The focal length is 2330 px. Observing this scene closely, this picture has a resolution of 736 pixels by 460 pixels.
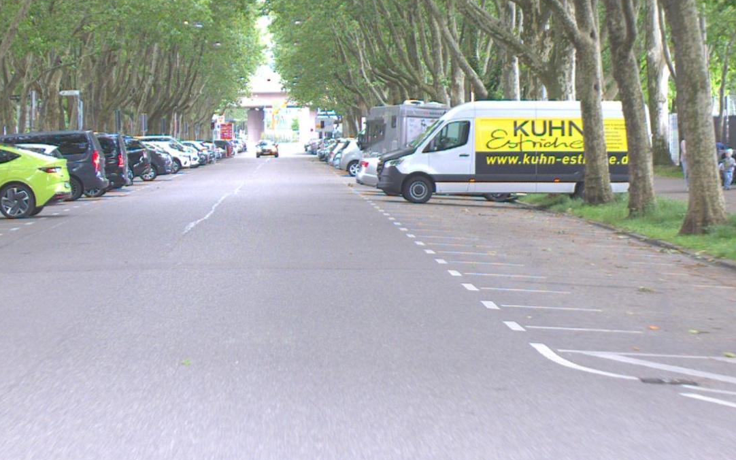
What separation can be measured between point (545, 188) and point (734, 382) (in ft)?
138

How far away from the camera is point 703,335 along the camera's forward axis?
2068 centimetres

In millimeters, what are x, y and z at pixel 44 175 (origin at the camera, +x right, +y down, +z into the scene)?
(-6717, -1132, 48232)

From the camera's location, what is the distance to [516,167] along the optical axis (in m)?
58.3

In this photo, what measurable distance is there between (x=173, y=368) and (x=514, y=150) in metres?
42.6

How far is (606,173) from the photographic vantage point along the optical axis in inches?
2144

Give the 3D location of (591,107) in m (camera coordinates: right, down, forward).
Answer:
(5.60, -3.05, 58.41)

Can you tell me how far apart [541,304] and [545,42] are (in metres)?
45.8

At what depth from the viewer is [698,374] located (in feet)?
55.3

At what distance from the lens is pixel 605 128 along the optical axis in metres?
54.4

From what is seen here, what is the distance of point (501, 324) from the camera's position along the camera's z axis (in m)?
20.9

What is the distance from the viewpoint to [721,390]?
614 inches

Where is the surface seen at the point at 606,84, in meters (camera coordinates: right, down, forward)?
(5.56, -3.38, 54.39)

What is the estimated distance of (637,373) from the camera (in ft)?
54.6

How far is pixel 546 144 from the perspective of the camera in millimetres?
58303
